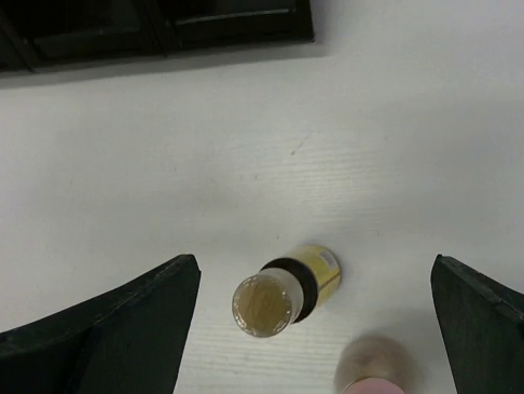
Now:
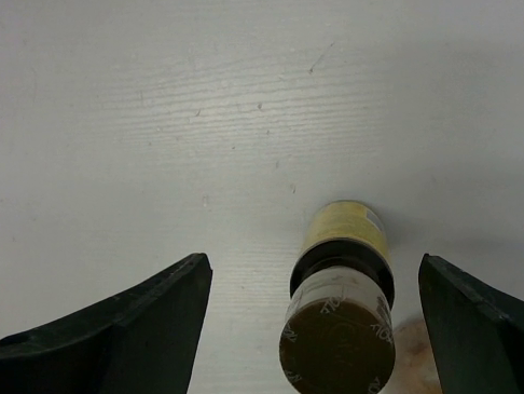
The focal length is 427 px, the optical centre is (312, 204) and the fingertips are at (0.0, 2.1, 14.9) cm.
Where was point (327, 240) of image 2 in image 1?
[281, 258]
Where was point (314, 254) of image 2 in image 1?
[272, 263]
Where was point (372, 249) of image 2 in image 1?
[310, 270]
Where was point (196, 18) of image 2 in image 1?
[216, 117]
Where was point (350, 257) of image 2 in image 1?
[293, 268]
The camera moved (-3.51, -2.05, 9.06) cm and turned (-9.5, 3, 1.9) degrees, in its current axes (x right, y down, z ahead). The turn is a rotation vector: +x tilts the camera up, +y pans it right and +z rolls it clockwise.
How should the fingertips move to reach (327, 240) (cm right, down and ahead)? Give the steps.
In image 1: (281, 258)
Lens distortion: small
With the camera's turn undone = (281, 258) rotated by (9.5, -3, -1.9) degrees = (259, 188)
Shift in x = 259 - 327 = -68 px
Pixels from centre = 259 - 312 = -53 px
Depth = (focal length * move right - pixels from centre * move ahead) / shift = (427 * (-3.51) - (-53) * 9.06) / (-68) = (-1498.77 - (-480.18)) / (-68) = -1018.59 / (-68) = 15.0 cm
Right of the camera = (x - centre x) * depth / focal length = (327 - 312) * 15.0 / 427 = 0.5 cm
Down from the camera = (y - centre y) * depth / focal length = (240 - 204) * 15.0 / 427 = 1.3 cm
From the fingertips = (right, down, depth) - fingertips = (0.5, 1.3, 15.0) - (0.0, 2.1, 14.9) = (0.5, -0.8, 0.1) cm
Would closing now pinch that exact spot? maybe
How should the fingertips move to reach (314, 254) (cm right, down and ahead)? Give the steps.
In image 1: (272, 263)
Lens distortion: small
With the camera's turn undone = (272, 263) rotated by (9.5, -3, -1.9) degrees = (251, 194)
Shift in x = 251 - 314 = -63 px
Pixels from centre = 251 - 312 = -61 px
Depth = (focal length * move right - pixels from centre * move ahead) / shift = (427 * (-3.51) - (-61) * 9.06) / (-63) = (-1498.77 - (-552.66)) / (-63) = -946.11 / (-63) = 15.0 cm
Right of the camera = (x - centre x) * depth / focal length = (314 - 312) * 15.0 / 427 = 0.1 cm
Down from the camera = (y - centre y) * depth / focal length = (254 - 204) * 15.0 / 427 = 1.8 cm
From the fingertips = (right, down, depth) - fingertips = (0.1, 1.8, 15.0) - (0.0, 2.1, 14.9) = (0.1, -0.3, 0.1) cm
Would closing now pinch that exact spot? yes
